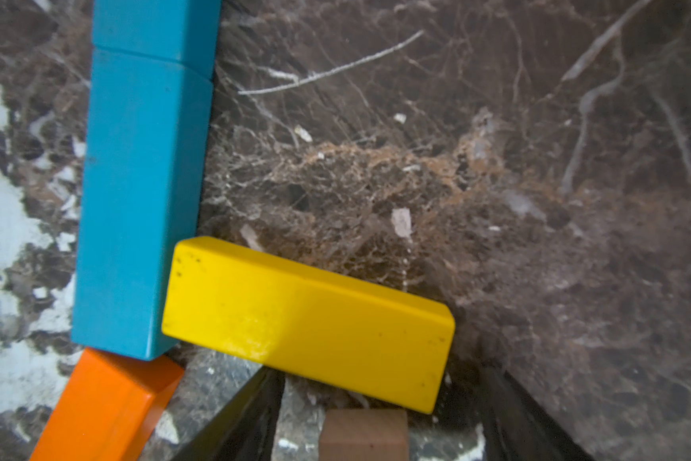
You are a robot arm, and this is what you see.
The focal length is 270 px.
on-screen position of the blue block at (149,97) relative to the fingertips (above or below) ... above
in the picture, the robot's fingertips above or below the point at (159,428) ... above
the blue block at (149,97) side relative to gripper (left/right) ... left
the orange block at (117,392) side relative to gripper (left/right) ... left
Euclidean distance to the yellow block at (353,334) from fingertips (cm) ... 2.6
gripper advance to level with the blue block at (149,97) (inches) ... 0.9
